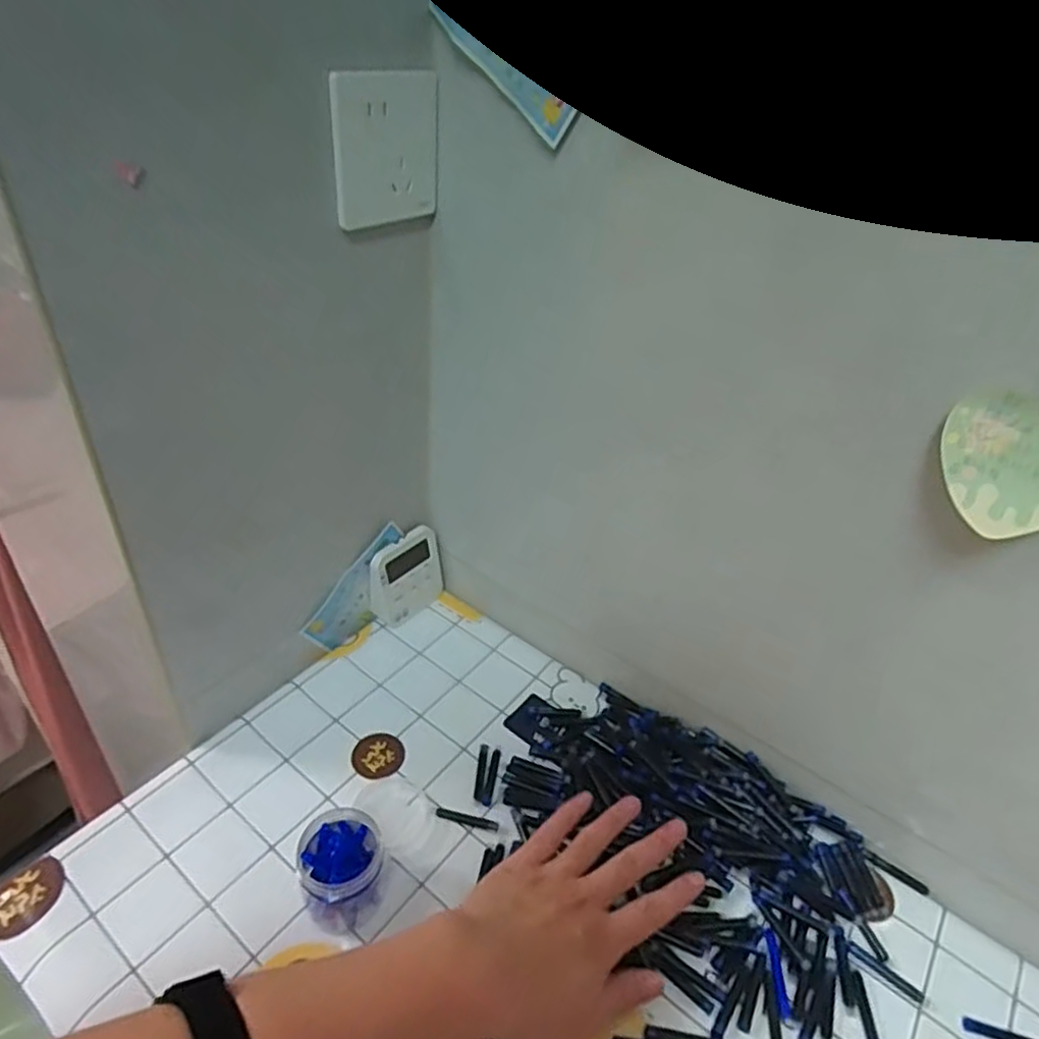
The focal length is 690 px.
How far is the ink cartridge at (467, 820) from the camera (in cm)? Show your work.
Edge pixels: (435, 813), (499, 828)
Real size ≈ 4.8 cm
Size in the image = √((499 − 435)² + (828 − 813)²) = 66 px
Distance from the camera = focal length × real size ÷ size in the image = 690 × 4.8 ÷ 66 = 50.2 cm
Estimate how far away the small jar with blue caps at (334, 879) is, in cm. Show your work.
Edge pixels: (340, 808), (340, 934)
Real size ≈ 8.0 cm
Size in the image = 934 − 808 = 126 px
Distance from the camera = focal length × real size ÷ size in the image = 690 × 8.0 ÷ 126 = 43.8 cm
